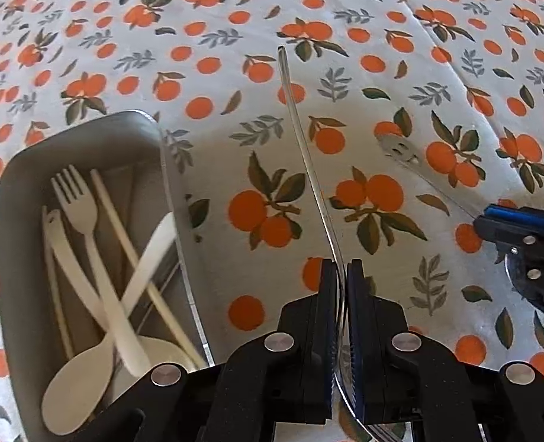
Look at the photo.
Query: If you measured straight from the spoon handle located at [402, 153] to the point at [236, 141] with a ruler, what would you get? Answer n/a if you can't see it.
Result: 0.117 m
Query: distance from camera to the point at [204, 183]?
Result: 0.242 m
